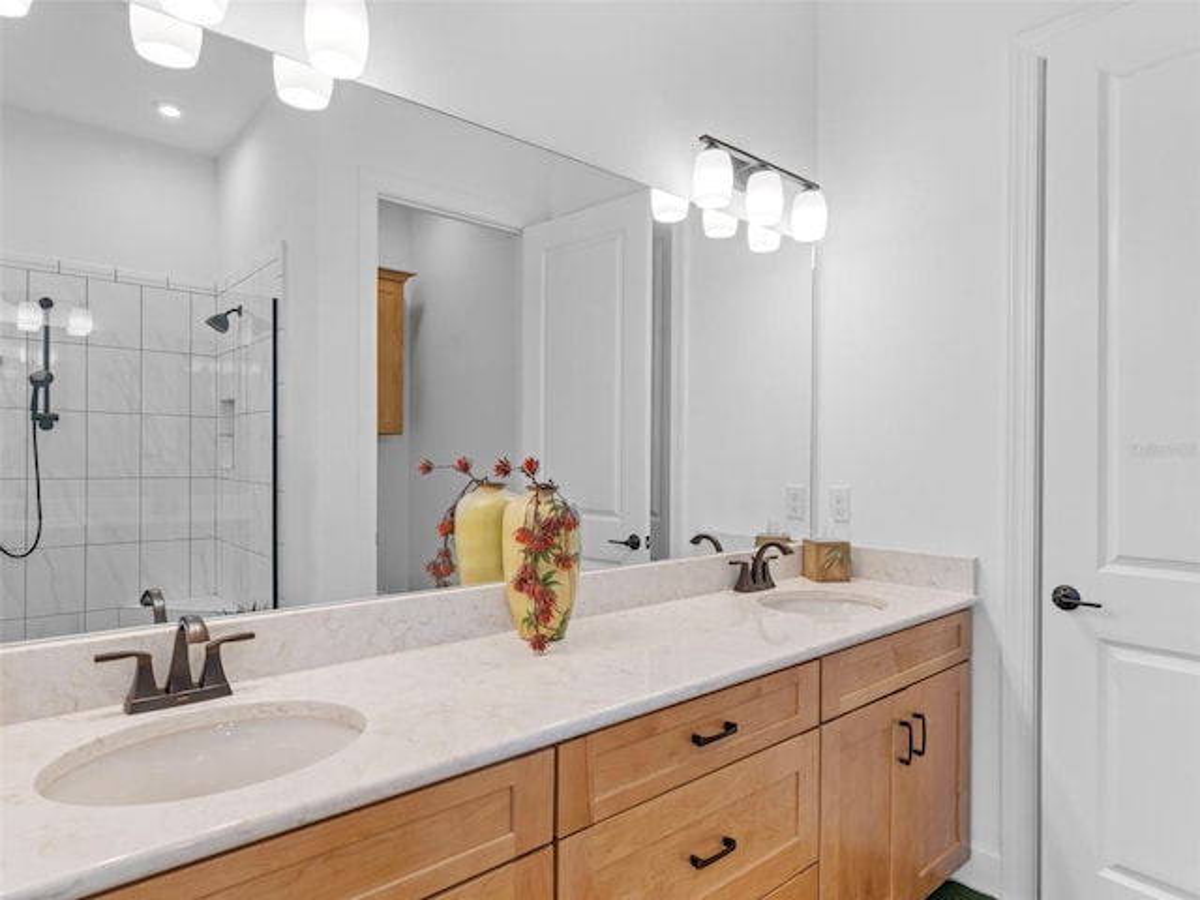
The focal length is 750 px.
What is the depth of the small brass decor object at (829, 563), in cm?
226.8
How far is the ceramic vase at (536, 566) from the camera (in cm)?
146.4
